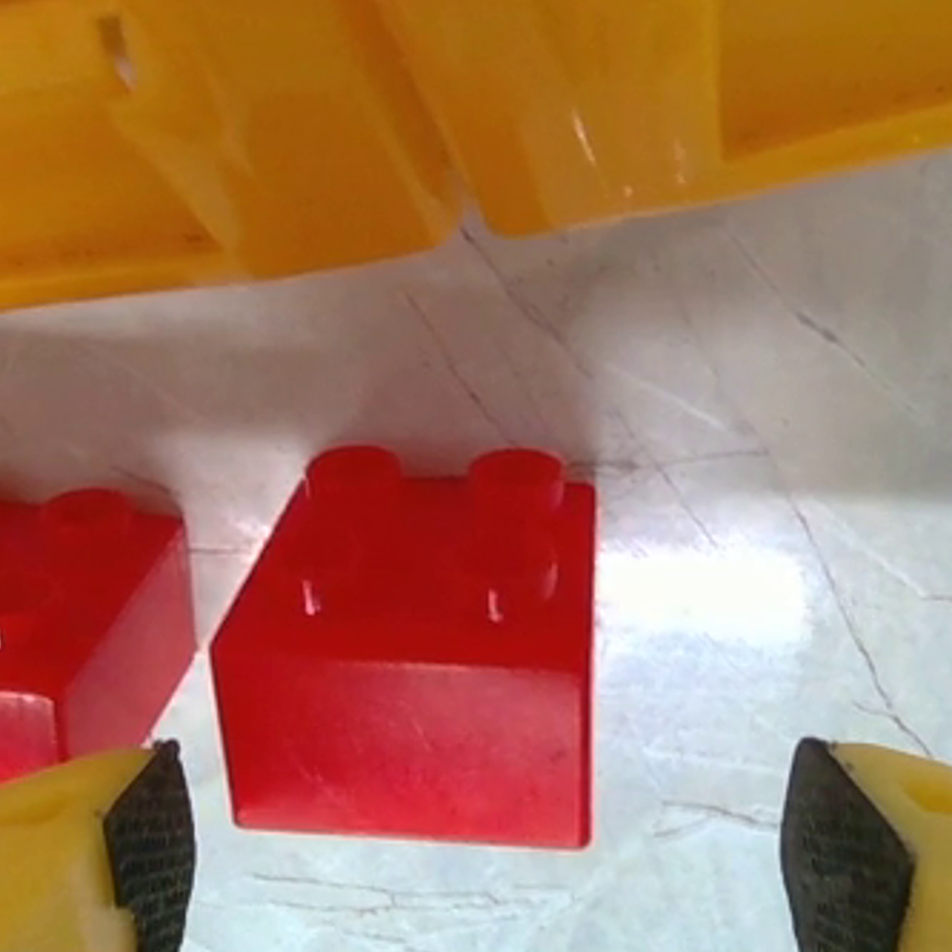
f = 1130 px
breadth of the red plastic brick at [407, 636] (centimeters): 3.2
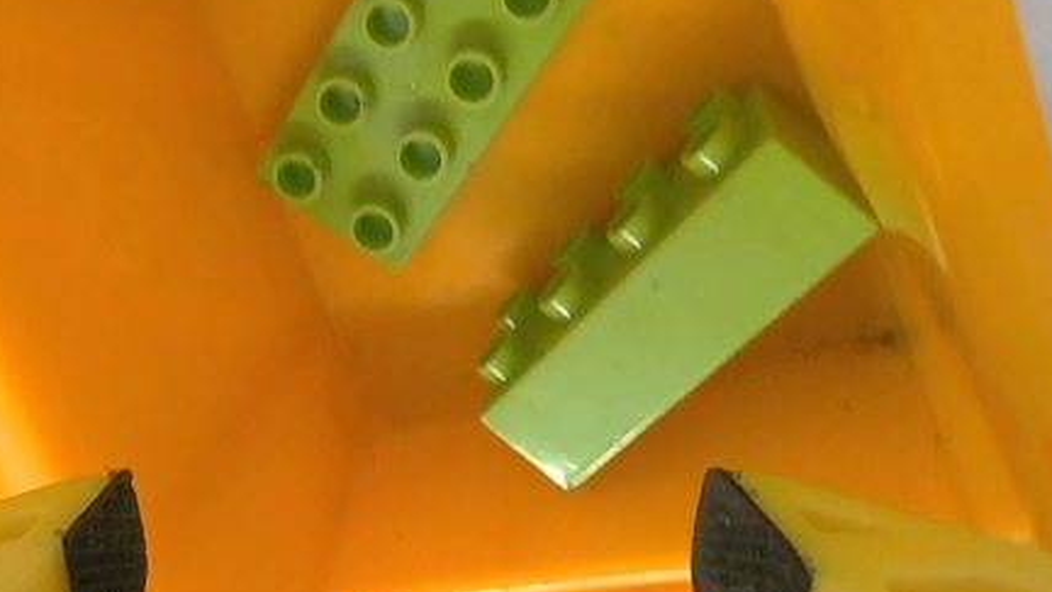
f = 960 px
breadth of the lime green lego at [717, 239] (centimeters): 2.5
